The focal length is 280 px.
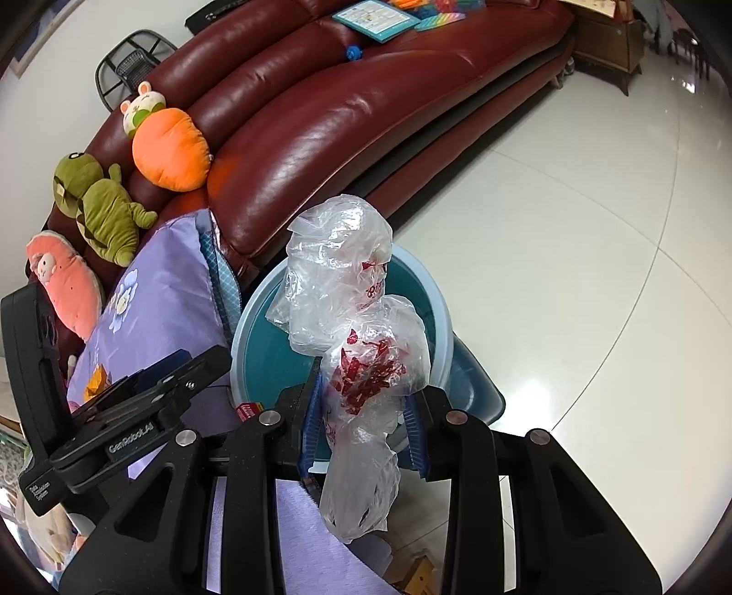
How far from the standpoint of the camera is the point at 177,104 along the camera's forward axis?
63.3 cm

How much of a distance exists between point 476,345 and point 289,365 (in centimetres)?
42.0

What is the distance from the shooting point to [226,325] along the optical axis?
0.364 meters

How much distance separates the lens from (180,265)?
1.230ft

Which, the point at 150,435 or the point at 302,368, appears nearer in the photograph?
the point at 150,435

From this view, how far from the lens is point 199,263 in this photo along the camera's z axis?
0.414 meters

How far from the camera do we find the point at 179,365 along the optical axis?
18.4 cm

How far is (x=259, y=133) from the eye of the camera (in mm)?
601

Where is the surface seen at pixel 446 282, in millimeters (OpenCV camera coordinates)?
(209, -32, 670)

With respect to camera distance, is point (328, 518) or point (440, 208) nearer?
point (328, 518)

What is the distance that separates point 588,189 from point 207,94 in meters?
1.259

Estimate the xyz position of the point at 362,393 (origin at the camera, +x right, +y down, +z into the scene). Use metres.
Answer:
(0.000, 0.032, 0.087)

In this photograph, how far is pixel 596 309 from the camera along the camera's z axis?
47.3 centimetres

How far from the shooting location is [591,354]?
446 mm

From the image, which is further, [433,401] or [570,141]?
[570,141]

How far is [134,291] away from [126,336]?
0.322 feet

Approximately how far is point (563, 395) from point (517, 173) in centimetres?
63.9

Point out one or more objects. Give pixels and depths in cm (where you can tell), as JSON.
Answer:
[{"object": "crumpled clear plastic bag", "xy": [362, 362]}, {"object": "tiled floor", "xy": [572, 275], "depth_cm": 52.9}]
